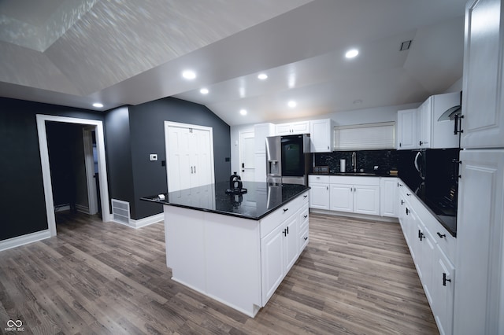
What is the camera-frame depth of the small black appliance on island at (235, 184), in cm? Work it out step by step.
Edges: (235, 171), (235, 194)
Real span parallel to the image plane ≈ 29.0 cm
Apparent span = 194 - 171 = 23 px
Focal length ≈ 190 px
Distance = focal length * real span / apparent span = 190 * 29.0 / 23 = 239.6 cm
